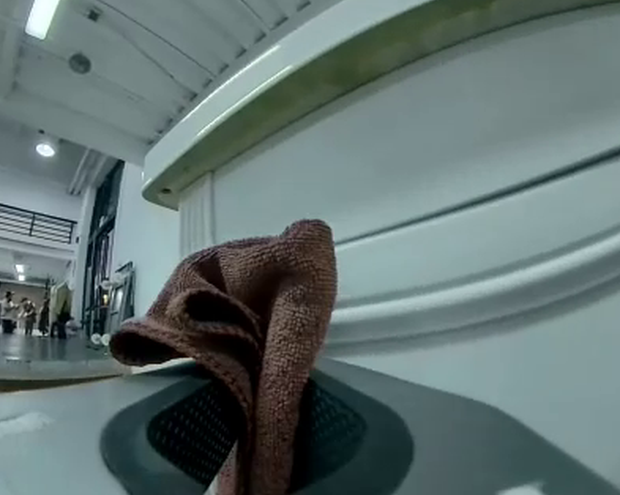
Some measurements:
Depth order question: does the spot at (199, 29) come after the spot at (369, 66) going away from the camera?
Yep
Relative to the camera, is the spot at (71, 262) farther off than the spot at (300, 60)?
Yep
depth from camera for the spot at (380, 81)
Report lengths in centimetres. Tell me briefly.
Looking through the camera, the spot at (380, 81) is about 13.2 cm away.
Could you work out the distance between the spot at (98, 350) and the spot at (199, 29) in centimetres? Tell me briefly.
The 3D distance between the spot at (98, 350) and the spot at (199, 29) comes to 364.0 cm.
